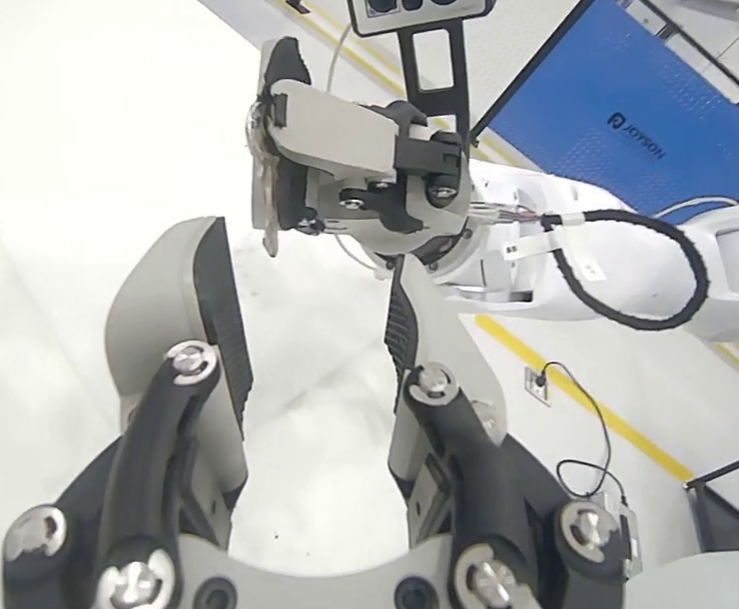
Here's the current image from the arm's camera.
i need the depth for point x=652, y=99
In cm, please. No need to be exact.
Approximately 257cm
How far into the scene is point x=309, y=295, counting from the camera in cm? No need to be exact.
Approximately 41cm
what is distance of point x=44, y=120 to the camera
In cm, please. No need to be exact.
Approximately 34cm
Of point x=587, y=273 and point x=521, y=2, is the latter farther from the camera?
Yes
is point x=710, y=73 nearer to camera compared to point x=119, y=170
No
